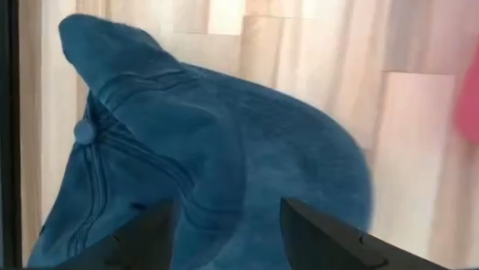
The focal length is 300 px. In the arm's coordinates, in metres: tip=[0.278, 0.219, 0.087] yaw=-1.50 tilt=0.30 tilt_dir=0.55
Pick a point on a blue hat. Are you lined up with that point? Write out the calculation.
Blue hat: pixel (192, 135)
Spot straight below the gripper: (234, 184)
Offset right in the image ~ -0.023 m
Offset up in the image ~ 0.028 m
Image right, in the arm's axes = (cos(yaw), sin(yaw)) = (cos(-1.50), sin(-1.50)) = (0.071, -0.997)
Image up, in the arm's axes = (-sin(yaw), cos(yaw)) = (0.997, 0.071)
Move = offset right * image right + offset up * image up = -0.023 * (0.071, -0.997) + 0.028 * (0.997, 0.071) = (0.026, 0.025) m
New position = tip + move = (0.278, 0.219) + (0.026, 0.025) = (0.304, 0.244) m
Distance to move = sqrt(0.026**2 + 0.025**2) = 0.036 m
Lined up (within 0.02 m)? 0.036 >= 0.02, so no
